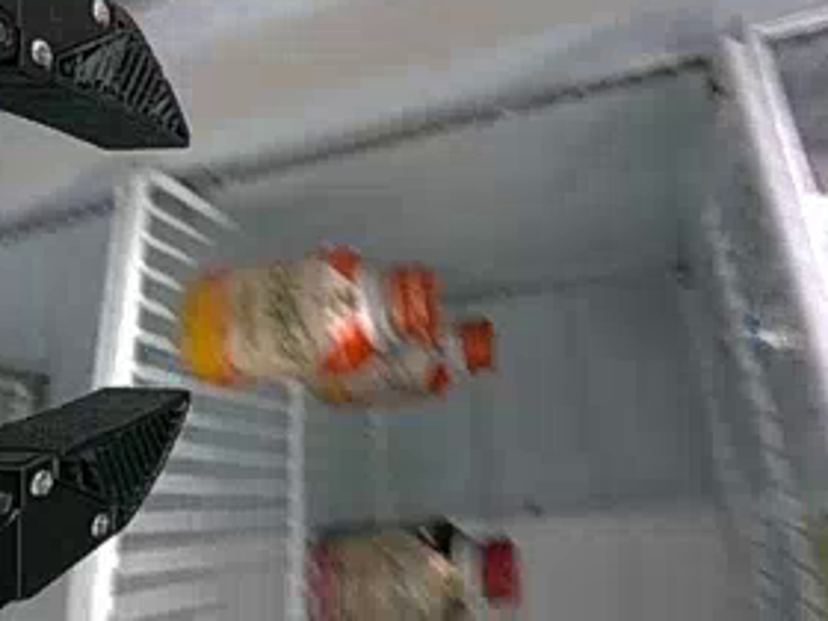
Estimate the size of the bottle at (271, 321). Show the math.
True span ≈ 13.3 cm
Edges: (180, 336), (437, 294)
Span in pixels = √((437 - 180)² + (336 - 294)²) = 260 px
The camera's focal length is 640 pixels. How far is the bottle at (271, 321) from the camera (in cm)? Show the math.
Depth = focal length · true span / span in pixels = 640 · 13.3 / 260 = 32.7 cm
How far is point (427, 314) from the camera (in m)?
0.313
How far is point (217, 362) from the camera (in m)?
0.323
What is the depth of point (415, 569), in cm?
37.6
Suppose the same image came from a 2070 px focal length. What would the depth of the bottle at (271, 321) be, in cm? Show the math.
Depth = focal length · true span / span in pixels = 2070 · 13.3 / 260 = 105.9 cm
